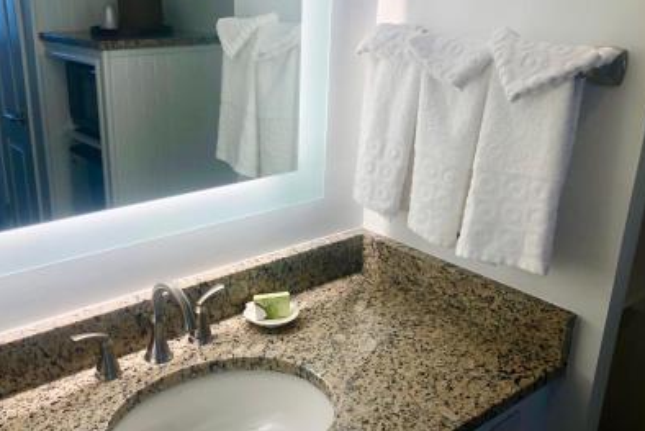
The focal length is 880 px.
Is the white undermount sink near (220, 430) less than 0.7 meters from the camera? no
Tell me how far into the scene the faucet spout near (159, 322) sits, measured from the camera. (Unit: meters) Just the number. 1.554
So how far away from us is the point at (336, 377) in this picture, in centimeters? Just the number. 154.5
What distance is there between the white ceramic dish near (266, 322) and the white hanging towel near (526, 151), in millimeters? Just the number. 576
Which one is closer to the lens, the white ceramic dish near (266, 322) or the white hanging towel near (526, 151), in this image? white hanging towel
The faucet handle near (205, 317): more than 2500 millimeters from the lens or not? no
